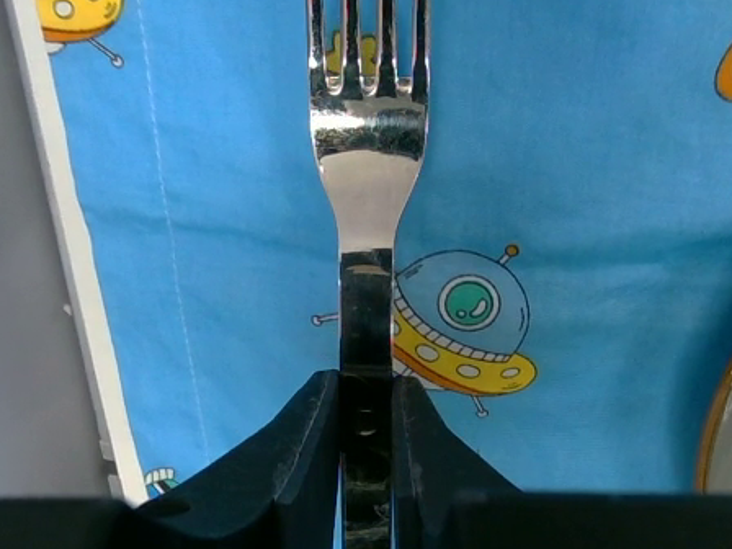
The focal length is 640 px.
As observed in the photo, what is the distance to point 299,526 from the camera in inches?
3.30

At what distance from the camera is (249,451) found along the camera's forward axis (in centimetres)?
9.5

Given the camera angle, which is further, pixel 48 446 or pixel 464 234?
pixel 48 446

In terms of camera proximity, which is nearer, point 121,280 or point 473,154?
point 473,154

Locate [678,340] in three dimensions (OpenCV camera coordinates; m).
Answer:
(0.076, 0.016, 0.150)

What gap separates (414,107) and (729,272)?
81 mm

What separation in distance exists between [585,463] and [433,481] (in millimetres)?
106

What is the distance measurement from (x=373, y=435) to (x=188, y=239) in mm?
80

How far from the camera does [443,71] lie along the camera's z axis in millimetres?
140

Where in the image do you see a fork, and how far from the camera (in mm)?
(363,159), 126 mm

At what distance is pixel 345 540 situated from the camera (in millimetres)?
127

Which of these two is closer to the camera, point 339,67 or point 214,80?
point 339,67

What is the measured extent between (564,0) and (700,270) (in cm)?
6.6

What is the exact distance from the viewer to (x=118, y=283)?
190 mm

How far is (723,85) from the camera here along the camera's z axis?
12.6 centimetres

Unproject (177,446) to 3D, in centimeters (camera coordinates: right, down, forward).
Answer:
(-6.3, 5.8, 21.2)

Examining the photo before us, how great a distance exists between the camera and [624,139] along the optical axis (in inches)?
5.35

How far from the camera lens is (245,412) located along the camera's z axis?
19.6 cm
